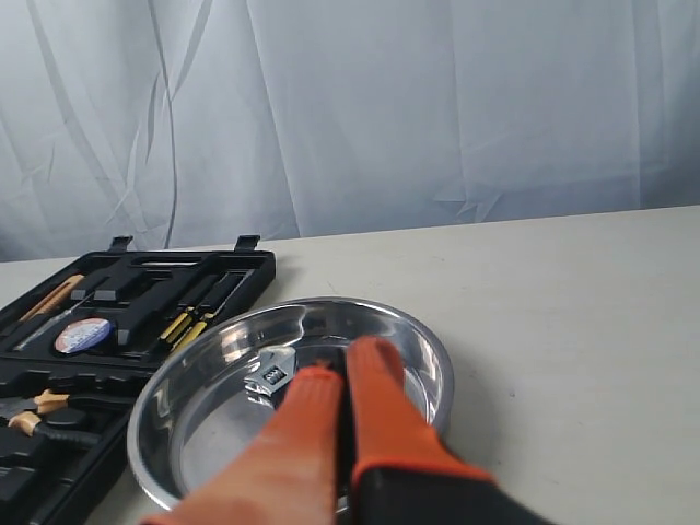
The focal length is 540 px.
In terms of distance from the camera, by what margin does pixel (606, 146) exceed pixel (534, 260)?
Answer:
Just about 14.6 cm.
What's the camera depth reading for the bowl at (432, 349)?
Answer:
40.9 cm.
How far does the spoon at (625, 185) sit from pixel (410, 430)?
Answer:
The camera can't see the spoon from here.
